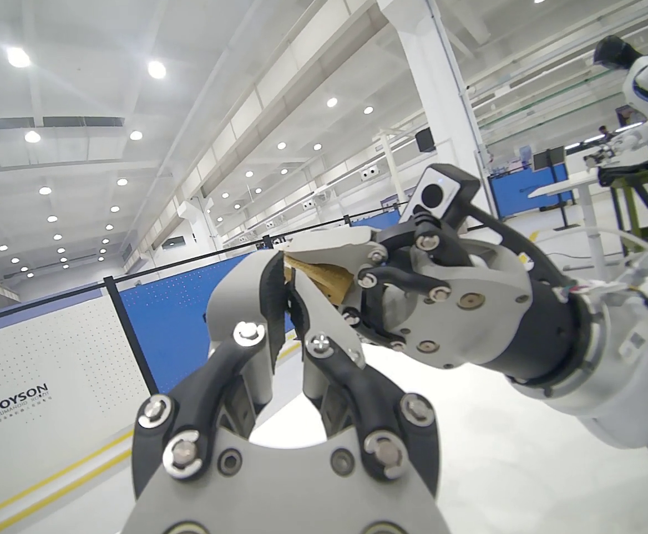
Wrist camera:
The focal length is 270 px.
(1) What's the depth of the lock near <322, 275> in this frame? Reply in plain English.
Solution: It's roughly 0.17 m from the lens.
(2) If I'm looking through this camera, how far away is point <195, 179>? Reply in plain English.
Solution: Looks like 6.46 m.
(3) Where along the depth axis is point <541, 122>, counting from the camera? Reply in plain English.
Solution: I'd say 5.49 m.
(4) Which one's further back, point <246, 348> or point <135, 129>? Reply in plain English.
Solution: Farther: point <135, 129>
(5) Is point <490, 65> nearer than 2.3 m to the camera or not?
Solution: no
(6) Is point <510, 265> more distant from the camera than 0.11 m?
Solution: yes
